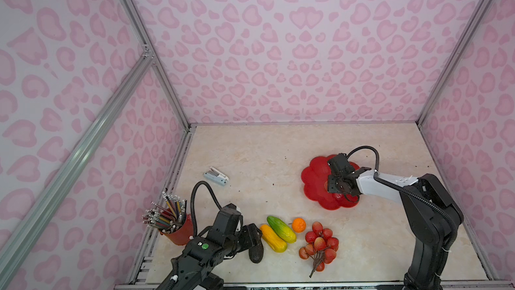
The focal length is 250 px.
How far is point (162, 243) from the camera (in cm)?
86.4
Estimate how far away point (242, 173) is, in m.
1.053
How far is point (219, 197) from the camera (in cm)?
98.7
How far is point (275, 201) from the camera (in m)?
0.965
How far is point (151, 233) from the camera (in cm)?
93.7
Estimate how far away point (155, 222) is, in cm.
73.2
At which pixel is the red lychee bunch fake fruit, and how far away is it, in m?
(321, 246), 0.766 m
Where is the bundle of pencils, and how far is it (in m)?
(167, 217), 0.808 m
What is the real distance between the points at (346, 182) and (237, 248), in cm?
37.2
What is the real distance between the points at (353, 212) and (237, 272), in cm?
46.1
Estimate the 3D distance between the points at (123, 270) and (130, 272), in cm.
4.2
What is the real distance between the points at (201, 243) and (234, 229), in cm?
10.5
